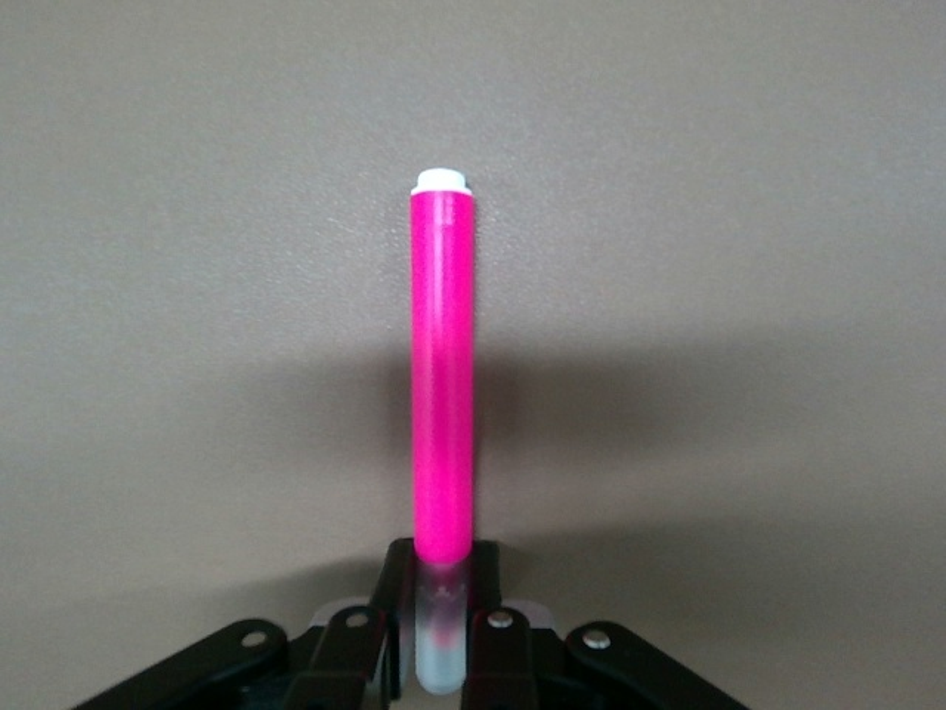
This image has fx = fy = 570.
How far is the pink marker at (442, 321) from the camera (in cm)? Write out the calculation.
Physical size ≈ 9.4 cm
Endpoints: (442, 169), (442, 562)
Size in pixels = 562 - 169 = 393 px
Depth = focal length × physical size / size in pixels = 570 × 9.4 / 393 = 13.6 cm
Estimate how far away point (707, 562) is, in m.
0.151
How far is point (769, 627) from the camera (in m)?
0.152
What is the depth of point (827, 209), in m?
0.140
